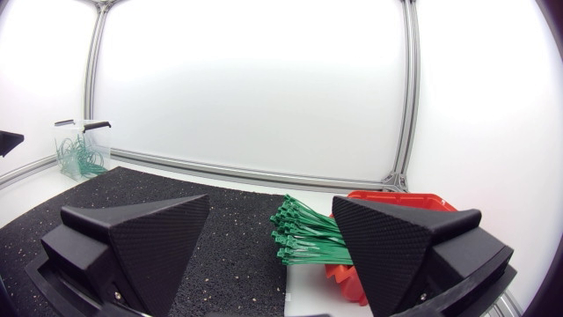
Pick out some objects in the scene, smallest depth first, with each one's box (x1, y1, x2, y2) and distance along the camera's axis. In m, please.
1. red plastic bin: [325, 191, 457, 306], 0.183 m
2. black speckled rubber mat: [0, 167, 286, 316], 0.257 m

